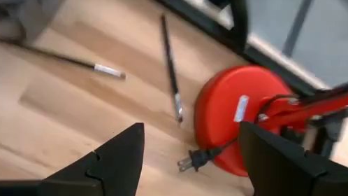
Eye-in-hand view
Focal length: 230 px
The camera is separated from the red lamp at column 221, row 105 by 0.29 meters.
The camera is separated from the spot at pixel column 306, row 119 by 0.24 meters.
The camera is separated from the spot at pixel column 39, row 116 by 0.25 meters.
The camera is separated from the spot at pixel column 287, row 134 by 0.27 meters.
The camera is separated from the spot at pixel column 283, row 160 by 0.07 meters.
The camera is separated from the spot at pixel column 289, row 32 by 1.35 meters.
